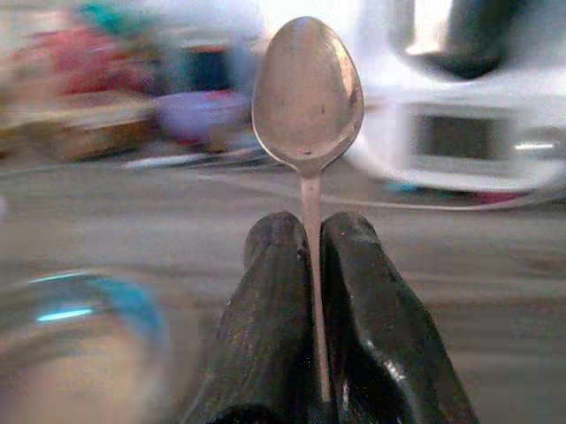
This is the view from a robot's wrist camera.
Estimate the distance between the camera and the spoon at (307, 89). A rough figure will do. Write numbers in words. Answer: Five inches
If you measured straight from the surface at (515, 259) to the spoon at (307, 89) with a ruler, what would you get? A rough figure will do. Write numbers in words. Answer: Ten inches
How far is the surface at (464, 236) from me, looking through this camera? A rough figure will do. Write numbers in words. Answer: Thirteen inches
